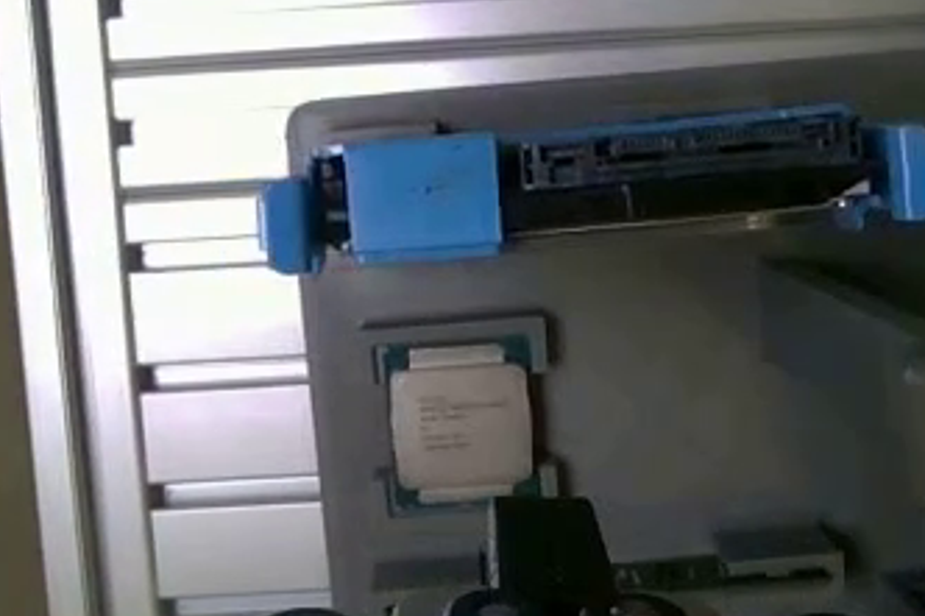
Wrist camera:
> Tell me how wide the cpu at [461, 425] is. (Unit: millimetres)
About 43 millimetres across.
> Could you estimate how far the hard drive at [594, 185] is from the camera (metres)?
Roughly 0.193 metres from the viewpoint.
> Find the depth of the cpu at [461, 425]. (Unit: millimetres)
335 millimetres or so.
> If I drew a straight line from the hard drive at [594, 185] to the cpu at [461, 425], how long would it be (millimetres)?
About 159 millimetres, straight-line.
